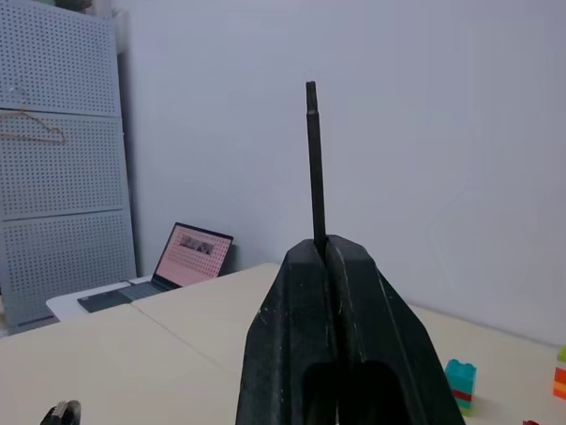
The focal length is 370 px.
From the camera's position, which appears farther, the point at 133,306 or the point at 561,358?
the point at 133,306

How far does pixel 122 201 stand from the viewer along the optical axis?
1.312 metres

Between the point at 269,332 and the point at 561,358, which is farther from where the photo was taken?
the point at 561,358

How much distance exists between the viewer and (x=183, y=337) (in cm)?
57.0

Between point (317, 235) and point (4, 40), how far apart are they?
4.411ft

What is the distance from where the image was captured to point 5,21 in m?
1.050

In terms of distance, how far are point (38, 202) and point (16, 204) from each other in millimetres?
58

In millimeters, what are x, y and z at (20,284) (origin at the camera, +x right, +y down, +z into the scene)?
(-803, 221, 1111)

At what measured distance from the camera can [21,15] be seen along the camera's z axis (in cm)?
107.4

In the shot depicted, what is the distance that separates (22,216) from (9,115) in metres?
0.297

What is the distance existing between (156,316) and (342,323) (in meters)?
0.636

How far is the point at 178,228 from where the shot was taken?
3.662ft

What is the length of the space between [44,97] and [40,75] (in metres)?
0.064

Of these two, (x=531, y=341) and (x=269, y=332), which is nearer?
(x=269, y=332)

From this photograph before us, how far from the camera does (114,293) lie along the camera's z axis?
1008mm

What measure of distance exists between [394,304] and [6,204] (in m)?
1.311

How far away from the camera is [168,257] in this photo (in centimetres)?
109.2

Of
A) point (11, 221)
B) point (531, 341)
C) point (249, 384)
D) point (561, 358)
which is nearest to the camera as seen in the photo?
point (249, 384)

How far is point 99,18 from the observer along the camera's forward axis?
4.000ft

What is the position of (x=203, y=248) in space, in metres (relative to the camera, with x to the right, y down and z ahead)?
(-0.219, 0.100, 1.023)

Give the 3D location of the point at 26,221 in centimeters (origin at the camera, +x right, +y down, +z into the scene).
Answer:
(-78.3, 2.9, 111.5)

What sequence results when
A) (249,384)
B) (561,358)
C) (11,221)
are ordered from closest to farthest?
(249,384)
(561,358)
(11,221)

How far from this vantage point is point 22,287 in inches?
43.91
